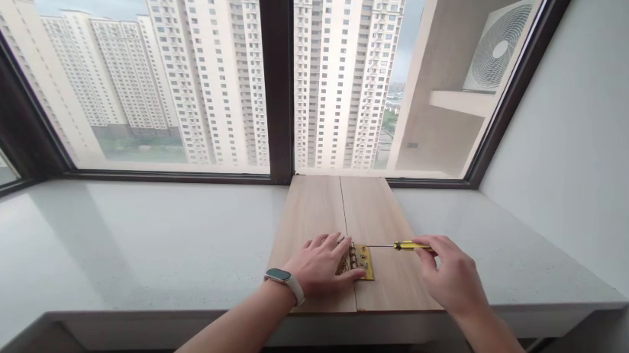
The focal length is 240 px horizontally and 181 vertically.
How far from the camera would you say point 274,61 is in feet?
2.067

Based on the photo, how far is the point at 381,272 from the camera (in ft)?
1.600

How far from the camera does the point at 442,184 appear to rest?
91.1 centimetres

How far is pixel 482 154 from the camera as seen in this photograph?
80.4cm

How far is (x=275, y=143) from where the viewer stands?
786 mm

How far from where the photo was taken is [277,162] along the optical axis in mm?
822

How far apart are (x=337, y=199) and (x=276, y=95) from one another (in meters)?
0.447

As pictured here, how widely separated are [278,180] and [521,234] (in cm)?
78.6

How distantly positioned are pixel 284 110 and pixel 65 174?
2.790 feet

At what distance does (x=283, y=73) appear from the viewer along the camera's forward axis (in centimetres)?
64.4

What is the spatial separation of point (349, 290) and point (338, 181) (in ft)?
1.505

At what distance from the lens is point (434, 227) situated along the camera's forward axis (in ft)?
2.476

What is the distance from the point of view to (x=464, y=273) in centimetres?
31.6

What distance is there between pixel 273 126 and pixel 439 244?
61.3 cm

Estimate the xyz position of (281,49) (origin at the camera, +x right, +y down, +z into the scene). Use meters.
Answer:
(-0.088, -0.446, 0.610)

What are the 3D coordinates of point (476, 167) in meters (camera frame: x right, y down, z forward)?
(0.606, -0.047, 0.836)

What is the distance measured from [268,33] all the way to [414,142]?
4.524 ft

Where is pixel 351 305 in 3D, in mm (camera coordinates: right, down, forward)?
(65, 288, 422)
